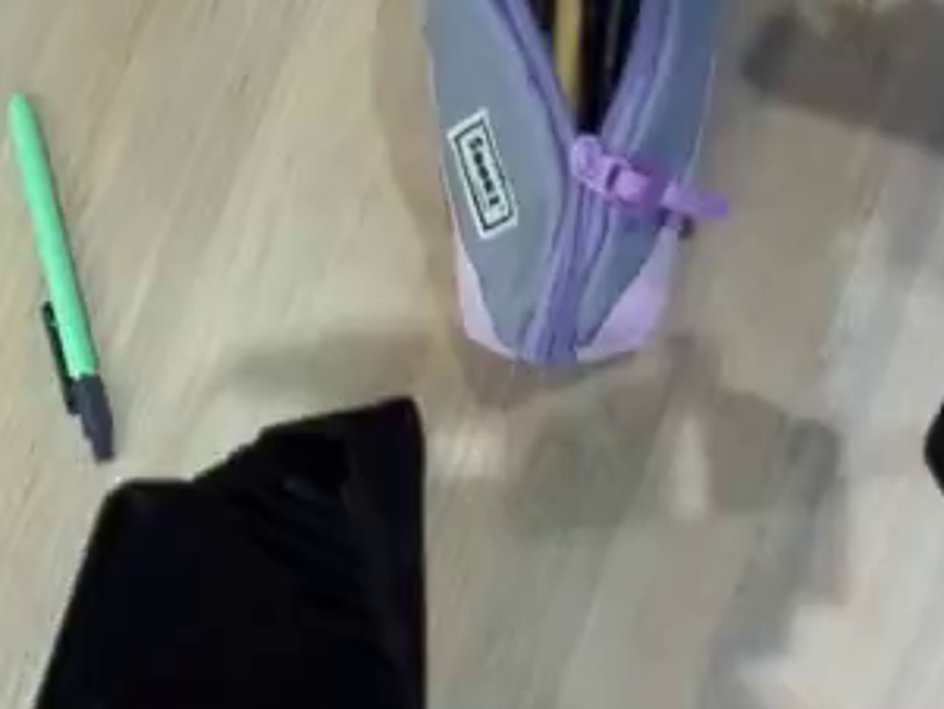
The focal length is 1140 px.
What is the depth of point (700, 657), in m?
0.41
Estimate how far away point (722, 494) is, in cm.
41.8
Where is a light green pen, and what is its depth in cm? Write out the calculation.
Location: (54, 274)
Edge pixels: (13, 95), (99, 458)
Span in the image = √((99 - 13)² + (458 - 95)²) = 373 px
True span ≈ 14.4 cm
Distance from the camera = focal length · true span / span in the image = 1140 · 14.4 / 373 = 44.0 cm
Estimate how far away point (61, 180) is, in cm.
44.1
